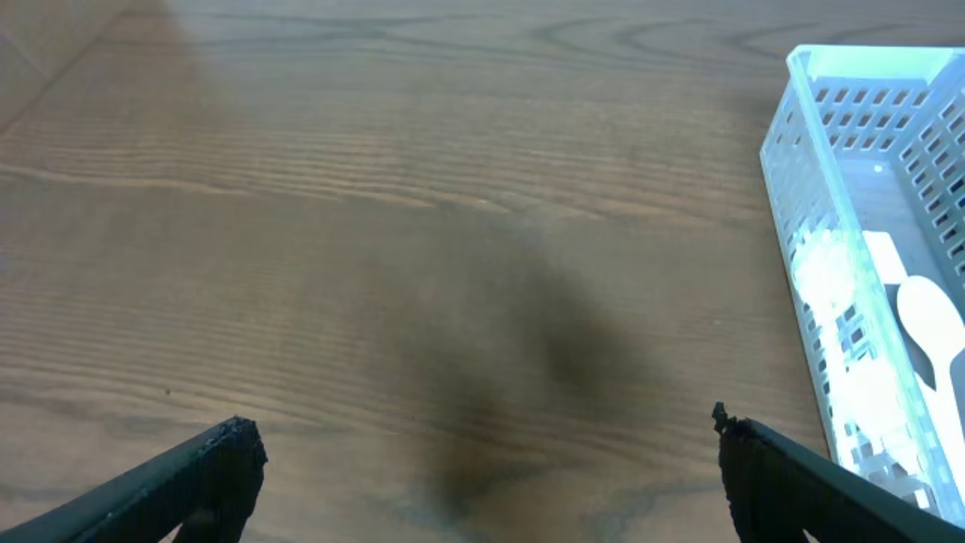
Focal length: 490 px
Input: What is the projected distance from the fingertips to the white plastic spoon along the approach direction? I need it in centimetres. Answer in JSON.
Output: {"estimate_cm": 20.4}
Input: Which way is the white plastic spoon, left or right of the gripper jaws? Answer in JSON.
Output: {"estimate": "right"}
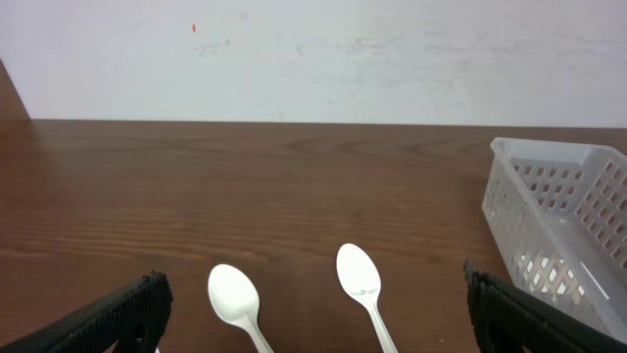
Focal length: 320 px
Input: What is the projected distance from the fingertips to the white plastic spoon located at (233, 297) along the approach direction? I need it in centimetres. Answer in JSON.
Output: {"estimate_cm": 12.9}
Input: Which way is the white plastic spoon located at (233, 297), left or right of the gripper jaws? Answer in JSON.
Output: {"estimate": "left"}
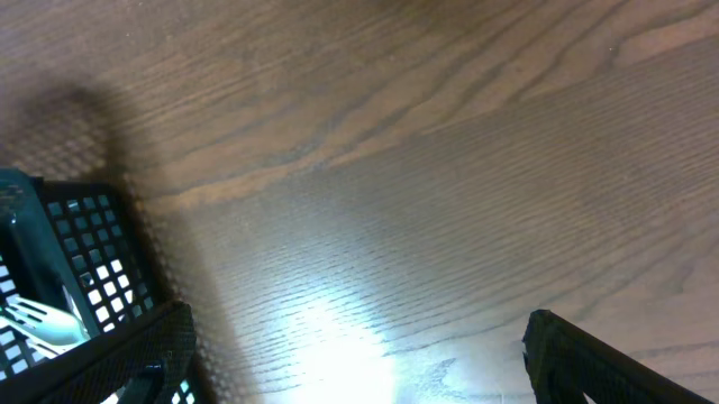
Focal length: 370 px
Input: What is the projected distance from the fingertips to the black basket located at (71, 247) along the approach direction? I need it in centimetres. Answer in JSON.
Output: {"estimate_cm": 12.3}
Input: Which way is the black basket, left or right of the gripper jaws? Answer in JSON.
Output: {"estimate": "left"}
